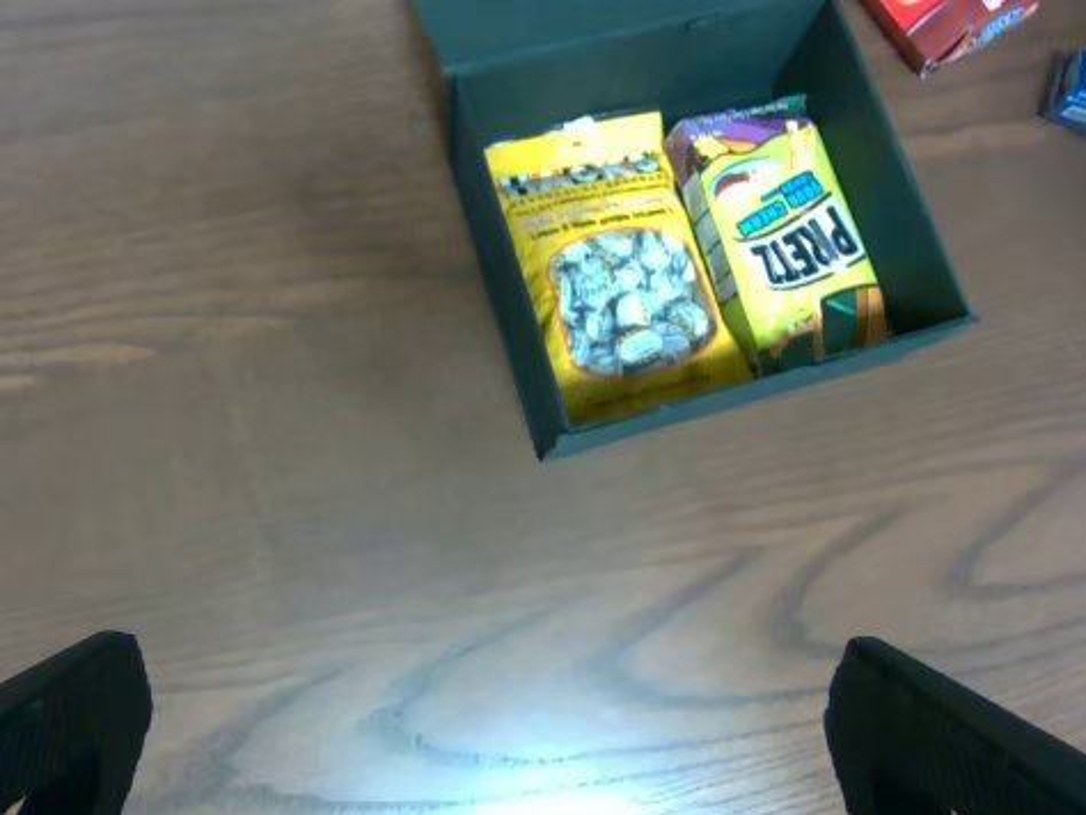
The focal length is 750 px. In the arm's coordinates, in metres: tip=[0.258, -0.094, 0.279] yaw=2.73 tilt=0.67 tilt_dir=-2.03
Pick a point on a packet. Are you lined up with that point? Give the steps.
Packet: at (780, 241)
Where the gripper would land, going straight down: (455, 600)
Gap right in the picture ≈ 0.164 m
Gap up in the picture ≈ 0.182 m
Picture right, in the arm's axes = (cos(yaw), sin(yaw)) = (cos(2.73), sin(2.73)) = (-0.916, 0.400)
Picture up, in the arm's axes = (-sin(yaw), cos(yaw)) = (-0.400, -0.916)
Move = gap right · picture right + gap up · picture up = 0.164 · (-0.916, 0.400) + 0.182 · (-0.400, -0.916) = (-0.223, -0.101) m
New position = tip + move = (0.258, -0.094) + (-0.223, -0.101) = (0.035, -0.195) m
Distance to move = √((-0.223)² + (-0.101)²) = 0.245 m
Lined up (within 0.02 m)? 0.245 ≥ 0.02, so no
